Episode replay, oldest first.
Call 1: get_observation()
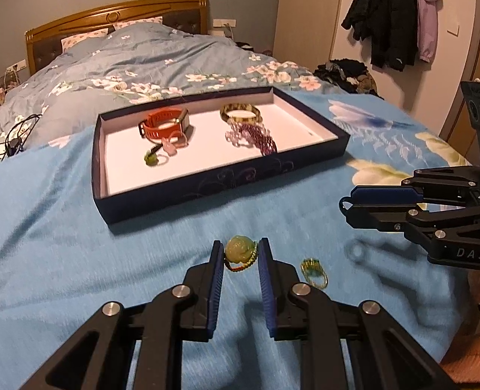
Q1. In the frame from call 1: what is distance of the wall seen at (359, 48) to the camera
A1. around 142.1 centimetres

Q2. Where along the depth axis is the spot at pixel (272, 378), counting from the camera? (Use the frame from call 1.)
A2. around 10.8 centimetres

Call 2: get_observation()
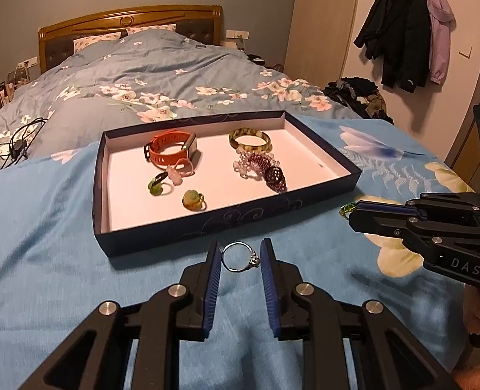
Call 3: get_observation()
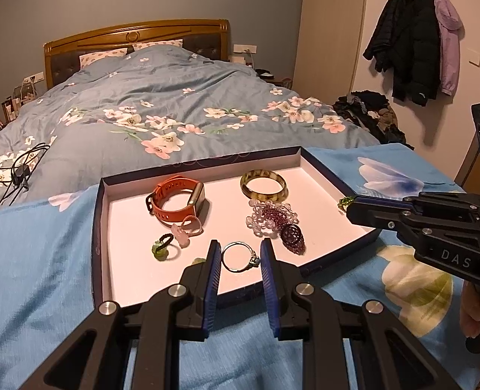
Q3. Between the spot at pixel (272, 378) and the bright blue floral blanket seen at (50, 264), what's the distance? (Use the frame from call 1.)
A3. around 19.0 centimetres

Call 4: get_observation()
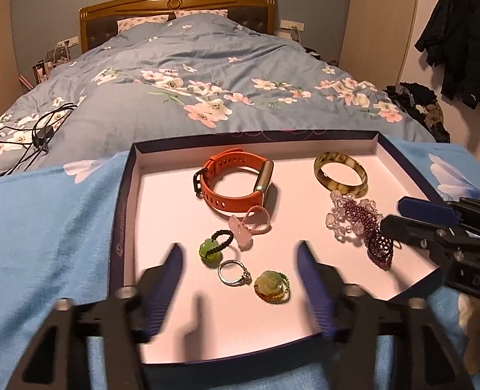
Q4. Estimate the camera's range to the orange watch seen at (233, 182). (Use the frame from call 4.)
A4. around 21.3 centimetres

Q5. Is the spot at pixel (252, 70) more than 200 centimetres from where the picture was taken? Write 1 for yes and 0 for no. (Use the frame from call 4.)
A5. 0

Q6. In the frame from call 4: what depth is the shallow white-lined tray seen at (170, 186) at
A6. around 20.5 centimetres

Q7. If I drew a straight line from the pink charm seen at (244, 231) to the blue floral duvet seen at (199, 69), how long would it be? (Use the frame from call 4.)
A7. around 79.3 centimetres

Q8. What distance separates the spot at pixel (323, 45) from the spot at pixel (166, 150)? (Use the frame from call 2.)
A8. around 224.9 centimetres

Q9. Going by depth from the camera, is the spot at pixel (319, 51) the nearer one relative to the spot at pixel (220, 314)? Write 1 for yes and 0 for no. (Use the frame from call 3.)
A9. 0

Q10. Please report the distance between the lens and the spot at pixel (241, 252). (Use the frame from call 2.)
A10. around 19.9 centimetres

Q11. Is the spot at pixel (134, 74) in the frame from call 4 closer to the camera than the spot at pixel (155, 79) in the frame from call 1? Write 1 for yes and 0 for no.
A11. 1

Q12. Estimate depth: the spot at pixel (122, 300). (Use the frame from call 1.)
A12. around 13.6 centimetres

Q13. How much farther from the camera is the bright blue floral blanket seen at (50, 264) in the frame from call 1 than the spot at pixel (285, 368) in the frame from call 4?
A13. 3.2 centimetres

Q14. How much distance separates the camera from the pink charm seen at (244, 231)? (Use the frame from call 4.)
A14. around 16.7 centimetres

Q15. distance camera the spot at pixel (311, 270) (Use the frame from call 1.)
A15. around 16.7 centimetres

